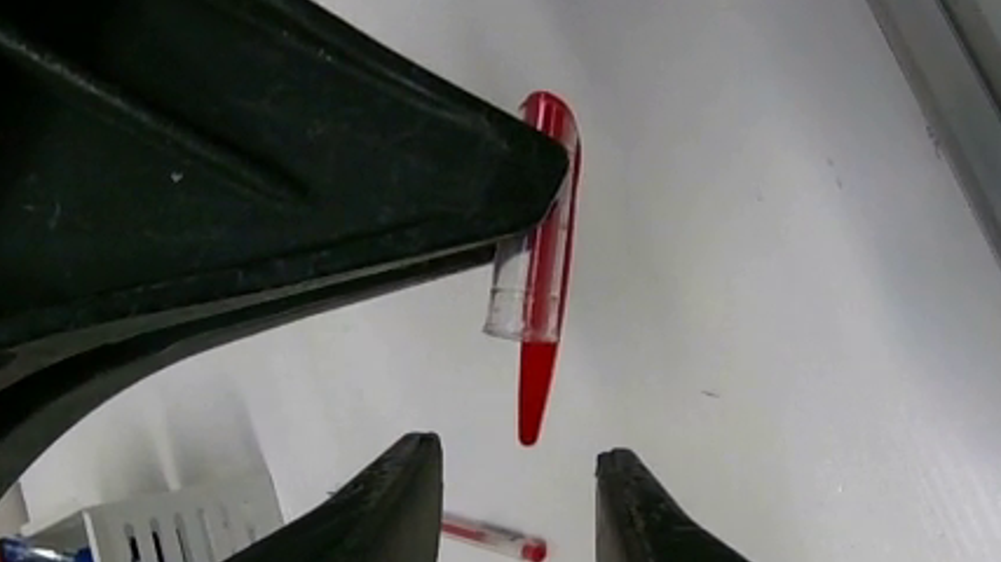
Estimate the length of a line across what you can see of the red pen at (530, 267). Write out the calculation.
Real span: about 1.1 cm
Endpoints: (495, 262), (569, 273)
Apparent span = sqrt((569 - 495)^2 + (273 - 262)^2) = 75 px
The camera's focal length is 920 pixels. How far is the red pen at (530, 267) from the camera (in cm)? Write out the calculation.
Distance = focal length * real span / apparent span = 920 * 1.1 / 75 = 13.5 cm
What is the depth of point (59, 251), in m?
0.120
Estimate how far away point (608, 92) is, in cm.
35.9
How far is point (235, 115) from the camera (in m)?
0.123
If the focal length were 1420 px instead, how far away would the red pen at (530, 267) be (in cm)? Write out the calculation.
Distance = focal length * real span / apparent span = 1420 * 1.1 / 75 = 20.8 cm
